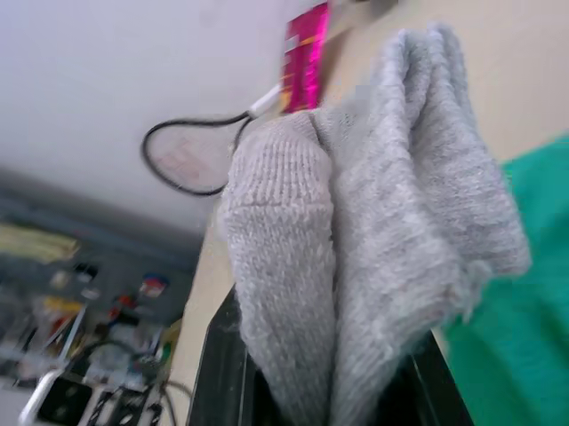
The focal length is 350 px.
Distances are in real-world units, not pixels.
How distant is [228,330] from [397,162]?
1.64 inches

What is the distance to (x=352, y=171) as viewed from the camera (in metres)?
0.072

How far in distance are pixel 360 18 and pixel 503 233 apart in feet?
1.759

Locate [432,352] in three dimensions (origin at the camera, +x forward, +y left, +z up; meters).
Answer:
(0.062, -0.026, -0.025)

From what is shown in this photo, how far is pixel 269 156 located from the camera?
0.070 metres

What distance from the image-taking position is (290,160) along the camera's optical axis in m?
0.070

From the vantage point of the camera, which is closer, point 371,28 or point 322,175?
point 322,175

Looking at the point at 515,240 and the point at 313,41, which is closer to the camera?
the point at 515,240

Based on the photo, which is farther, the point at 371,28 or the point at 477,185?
the point at 371,28

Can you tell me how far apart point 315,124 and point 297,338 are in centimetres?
6.0

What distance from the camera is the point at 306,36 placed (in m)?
0.588

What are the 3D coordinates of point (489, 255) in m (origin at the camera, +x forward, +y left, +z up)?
(0.064, -0.038, -0.008)

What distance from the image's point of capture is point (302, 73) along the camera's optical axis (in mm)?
587

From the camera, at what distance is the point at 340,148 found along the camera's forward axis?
0.272ft

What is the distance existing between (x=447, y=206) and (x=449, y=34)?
0.041 metres

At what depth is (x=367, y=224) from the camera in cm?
6.3

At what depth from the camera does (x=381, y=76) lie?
0.237ft

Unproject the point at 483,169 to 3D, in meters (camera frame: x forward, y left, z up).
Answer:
(0.065, -0.037, 0.008)

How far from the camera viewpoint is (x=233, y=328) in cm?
6.1

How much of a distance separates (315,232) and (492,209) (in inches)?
1.30

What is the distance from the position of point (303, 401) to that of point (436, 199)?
44mm
